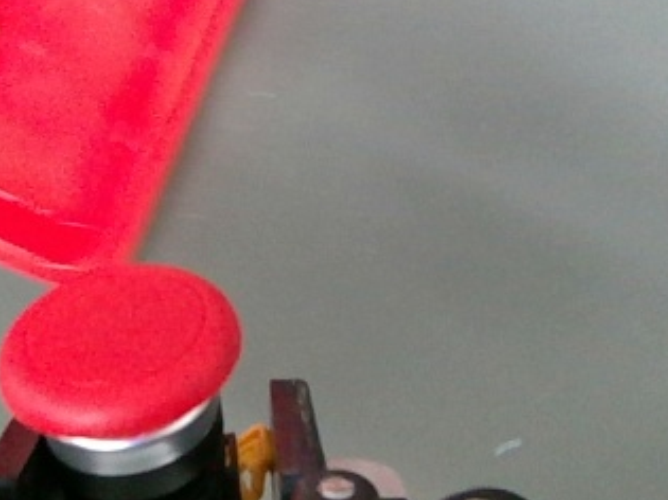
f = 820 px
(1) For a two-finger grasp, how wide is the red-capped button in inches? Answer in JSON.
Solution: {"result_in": 1.4}
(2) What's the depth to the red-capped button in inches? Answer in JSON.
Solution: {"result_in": 4.9}
